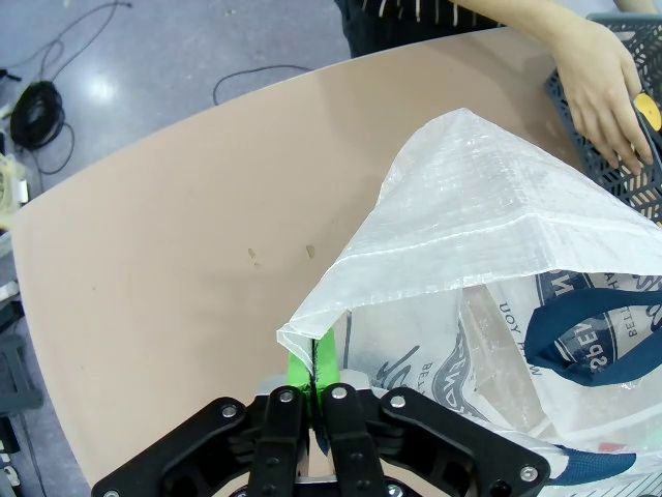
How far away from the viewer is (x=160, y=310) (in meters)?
0.36

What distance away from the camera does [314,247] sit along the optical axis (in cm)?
36.7

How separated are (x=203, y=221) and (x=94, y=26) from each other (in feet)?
6.61

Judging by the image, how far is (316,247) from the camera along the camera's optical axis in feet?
1.21

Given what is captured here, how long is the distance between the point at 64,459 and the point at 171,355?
1.75 m

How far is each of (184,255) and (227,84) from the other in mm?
1280

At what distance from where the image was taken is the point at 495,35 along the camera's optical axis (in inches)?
15.41

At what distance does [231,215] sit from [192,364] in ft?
0.52

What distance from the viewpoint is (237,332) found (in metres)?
0.36

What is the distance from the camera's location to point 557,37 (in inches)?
10.09

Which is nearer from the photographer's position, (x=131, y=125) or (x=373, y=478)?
(x=373, y=478)

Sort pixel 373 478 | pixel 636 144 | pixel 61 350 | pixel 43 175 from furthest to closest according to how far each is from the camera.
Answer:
pixel 43 175
pixel 61 350
pixel 636 144
pixel 373 478

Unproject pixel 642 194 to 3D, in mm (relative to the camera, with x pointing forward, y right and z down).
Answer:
(271, 294, -70)

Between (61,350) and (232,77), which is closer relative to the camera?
(61,350)

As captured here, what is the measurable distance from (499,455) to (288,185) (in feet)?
1.09

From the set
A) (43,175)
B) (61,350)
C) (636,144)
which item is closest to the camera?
(636,144)

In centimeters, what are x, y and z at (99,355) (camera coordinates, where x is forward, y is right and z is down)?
(35.3, -26.8, 10.0)

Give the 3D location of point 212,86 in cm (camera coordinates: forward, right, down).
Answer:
(136.7, -52.0, -74.6)

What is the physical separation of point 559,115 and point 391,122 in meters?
0.22

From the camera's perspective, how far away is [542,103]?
38.5 cm

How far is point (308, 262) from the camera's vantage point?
1.200 feet

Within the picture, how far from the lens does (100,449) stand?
34.2 cm

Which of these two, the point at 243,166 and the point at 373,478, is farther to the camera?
the point at 243,166
